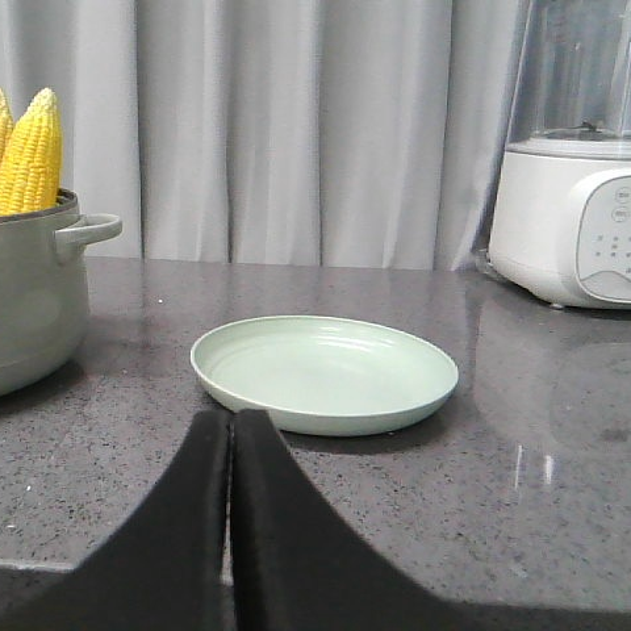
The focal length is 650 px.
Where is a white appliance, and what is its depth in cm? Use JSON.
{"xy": [581, 199], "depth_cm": 66.4}
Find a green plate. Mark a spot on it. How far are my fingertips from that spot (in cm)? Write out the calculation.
Where the fingertips would meet: at (235, 457), depth ~ 12.0 cm
Green plate: at (324, 371), depth ~ 52.0 cm
Forward = object depth - fingertip depth = 52.0 - 12.0 = 40.0 cm
Right of the fingertips ~ 7.1 cm
Down from the fingertips ~ 3.1 cm
Total distance = sqrt(forward**2 + right**2 + down**2) = sqrt(40.0**2 + 7.1**2 + 3.1**2) = 40.7 cm
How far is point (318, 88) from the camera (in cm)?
83.9
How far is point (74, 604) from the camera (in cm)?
6.2
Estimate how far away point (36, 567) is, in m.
0.310
